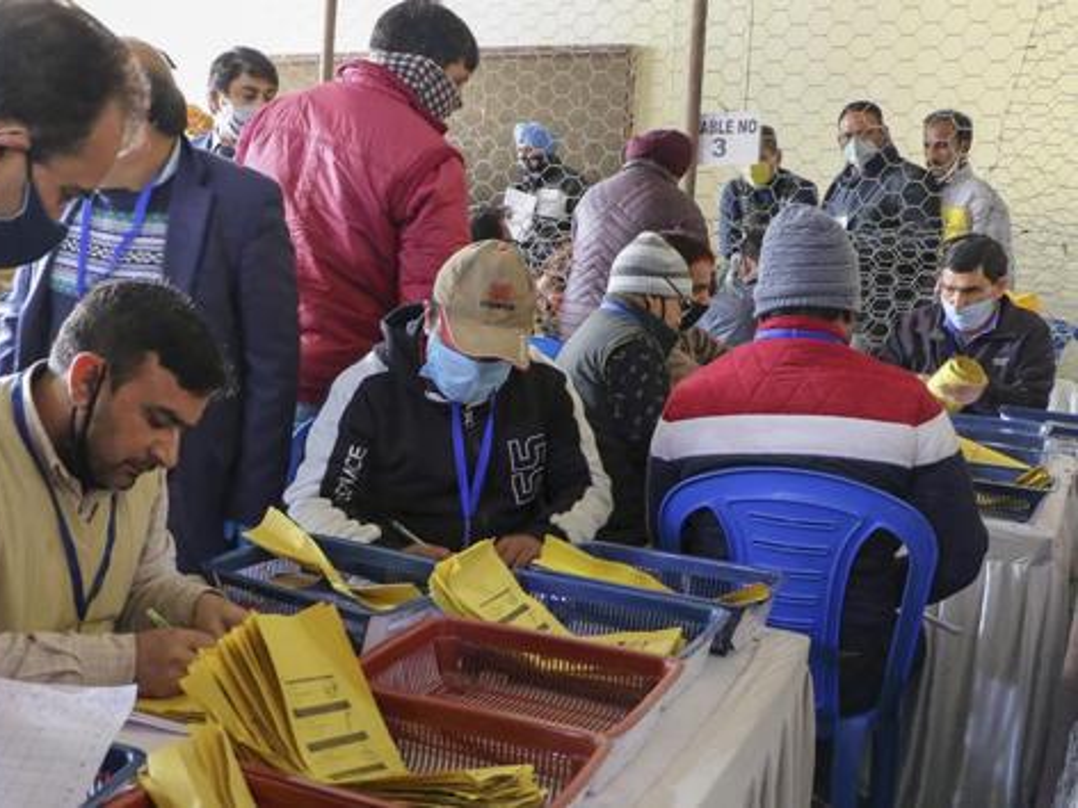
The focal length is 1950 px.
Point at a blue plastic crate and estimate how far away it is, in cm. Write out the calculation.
Pixel: (695, 583)
Edge pixels: (578, 544), (766, 610)
Size in the image = sqrt((766 - 578)^2 + (610 - 544)^2) = 199 px
Real size ≈ 29.0 cm
Depth = focal length * real size / size in the image = 1950 * 29.0 / 199 = 284.2 cm
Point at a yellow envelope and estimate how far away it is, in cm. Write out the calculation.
Pixel: (318, 562)
Edge pixels: (259, 526), (403, 603)
Size in the image = sqrt((403 - 259)^2 + (603 - 526)^2) = 163 px
Real size ≈ 22.9 cm
Depth = focal length * real size / size in the image = 1950 * 22.9 / 163 = 274.0 cm
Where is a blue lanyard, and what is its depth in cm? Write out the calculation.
Pixel: (65, 532)
Edge pixels: (14, 382), (87, 617)
Size in the image = sqrt((87 - 14)^2 + (617 - 382)^2) = 246 px
Real size ≈ 33.5 cm
Depth = focal length * real size / size in the image = 1950 * 33.5 / 246 = 265.5 cm
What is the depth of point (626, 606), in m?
2.667
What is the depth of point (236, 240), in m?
3.239
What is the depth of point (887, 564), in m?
3.122
